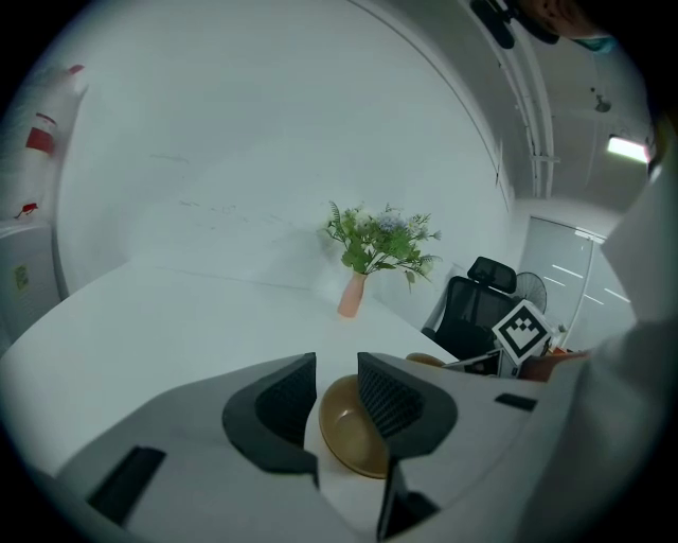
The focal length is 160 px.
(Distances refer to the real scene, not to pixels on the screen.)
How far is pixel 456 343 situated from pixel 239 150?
1.48 m

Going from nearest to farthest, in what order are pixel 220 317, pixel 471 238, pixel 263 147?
pixel 220 317, pixel 263 147, pixel 471 238

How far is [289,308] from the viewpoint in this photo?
15.50 inches

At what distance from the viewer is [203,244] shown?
359 millimetres

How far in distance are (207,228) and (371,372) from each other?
1.612ft

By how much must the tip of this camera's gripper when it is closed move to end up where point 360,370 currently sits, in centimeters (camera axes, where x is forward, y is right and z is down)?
(-0.9, 0.8, 1.5)

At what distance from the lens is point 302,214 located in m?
0.46

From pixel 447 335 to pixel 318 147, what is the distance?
1268mm

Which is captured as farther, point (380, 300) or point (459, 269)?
point (459, 269)

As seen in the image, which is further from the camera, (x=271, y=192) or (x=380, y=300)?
(x=380, y=300)

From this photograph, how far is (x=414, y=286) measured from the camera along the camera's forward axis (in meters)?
0.83

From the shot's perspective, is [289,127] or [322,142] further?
[322,142]

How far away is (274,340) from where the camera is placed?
0.27m

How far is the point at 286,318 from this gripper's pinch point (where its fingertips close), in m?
0.27

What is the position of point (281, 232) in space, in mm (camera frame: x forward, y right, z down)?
(449, -169, -117)

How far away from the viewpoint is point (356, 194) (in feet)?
1.68

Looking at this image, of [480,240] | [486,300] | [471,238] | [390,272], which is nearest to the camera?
[390,272]

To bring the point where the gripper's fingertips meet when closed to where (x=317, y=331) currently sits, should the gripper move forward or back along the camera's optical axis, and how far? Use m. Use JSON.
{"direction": "forward", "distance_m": 0.229}

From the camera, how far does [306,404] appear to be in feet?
0.28

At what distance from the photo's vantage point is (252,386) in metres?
0.06

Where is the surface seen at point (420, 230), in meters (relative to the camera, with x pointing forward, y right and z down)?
(0.322, 0.179, -0.092)

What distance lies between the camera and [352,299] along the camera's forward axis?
43.6 centimetres

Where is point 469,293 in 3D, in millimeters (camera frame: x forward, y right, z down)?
(943, 932, 148)

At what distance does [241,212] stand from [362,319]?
18.22 inches

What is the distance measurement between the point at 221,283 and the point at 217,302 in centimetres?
9.9

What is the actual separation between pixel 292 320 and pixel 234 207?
337mm

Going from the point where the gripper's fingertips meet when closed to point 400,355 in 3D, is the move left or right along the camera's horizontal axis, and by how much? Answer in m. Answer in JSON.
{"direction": "right", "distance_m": 0.137}
